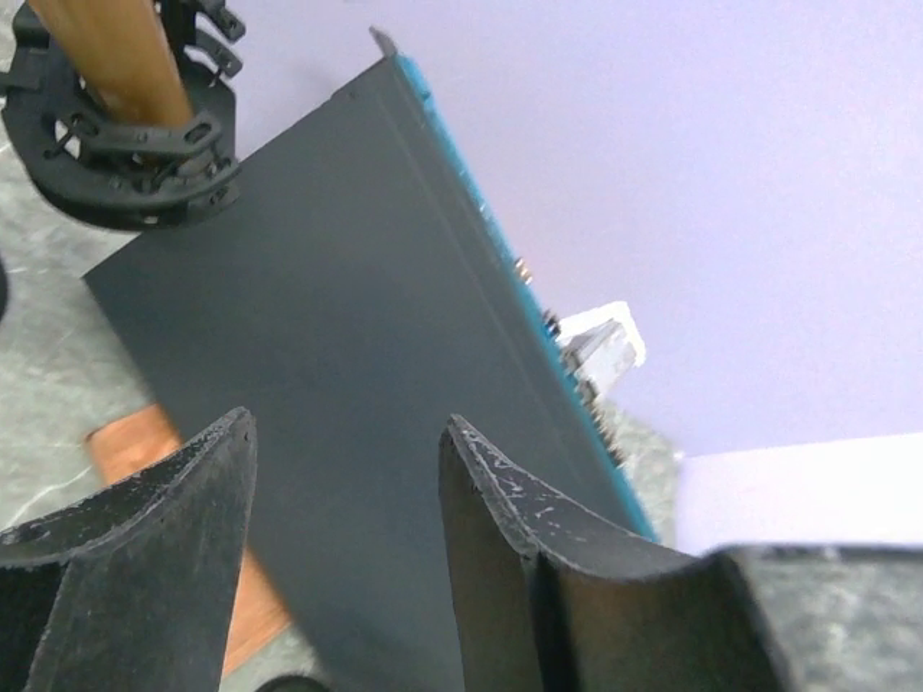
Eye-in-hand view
Is the gripper's right side, from the camera's view, the side facing the black shock mount seen at 131,123?
A: yes
B: no
B: no

For a grab at the centre of this view, which way would the grab be too far relative to the gold microphone seen at 117,51, left or right?
A: right
B: left
A: right

Which side of the black shock mount seen at 131,123 do I nudge, right or left, so it ends up farther from the middle of the image?
A: right
B: left
A: right

